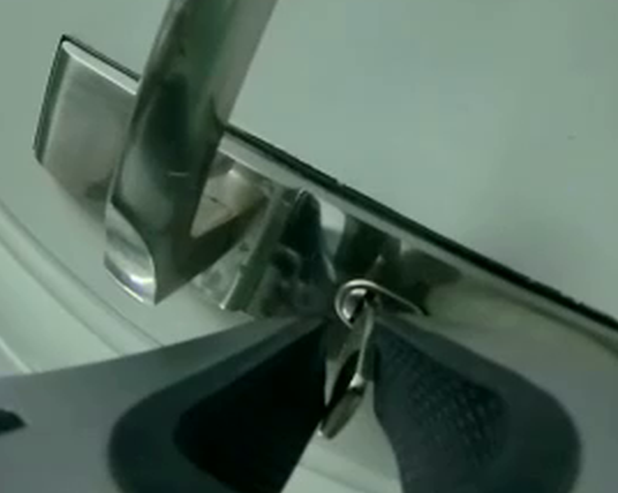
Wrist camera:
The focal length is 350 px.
Prompt: Camera-wise, the handle at pixel column 213, row 54 or the surface at column 243, row 196, which is closer?
Response: the handle at pixel column 213, row 54

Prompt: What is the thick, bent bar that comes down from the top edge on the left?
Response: A metal handle

Prompt: Measure the straight-line distance from the surface at column 243, row 196 to the surface at column 51, row 167. A rough figure will do.
Response: 12 cm

Prompt: Using depth, how far is the lock plate at pixel column 529, row 305 from the handle at pixel column 213, row 54? A rough figure will do.
Response: 14 cm

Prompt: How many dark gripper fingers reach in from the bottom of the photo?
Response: Two

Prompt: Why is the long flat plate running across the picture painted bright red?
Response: The plate isn't red; it's a shiny silver metal.

Prompt: The surface at column 148, row 143 and the surface at column 416, row 249: distance? A rough figure will do.
Response: 9 cm

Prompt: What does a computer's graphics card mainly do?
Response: It processes and renders the images shown on the screen.

